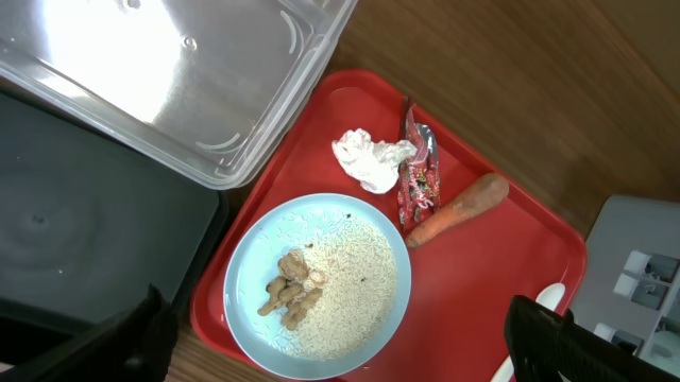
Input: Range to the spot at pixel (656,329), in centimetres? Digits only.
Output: 35.9
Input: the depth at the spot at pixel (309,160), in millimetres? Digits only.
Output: 339
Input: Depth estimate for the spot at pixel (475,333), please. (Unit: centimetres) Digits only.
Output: 41.3
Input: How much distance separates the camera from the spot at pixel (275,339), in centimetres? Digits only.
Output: 33.7
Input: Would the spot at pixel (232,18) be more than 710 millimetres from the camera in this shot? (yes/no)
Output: no
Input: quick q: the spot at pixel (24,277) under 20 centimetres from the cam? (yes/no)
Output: no
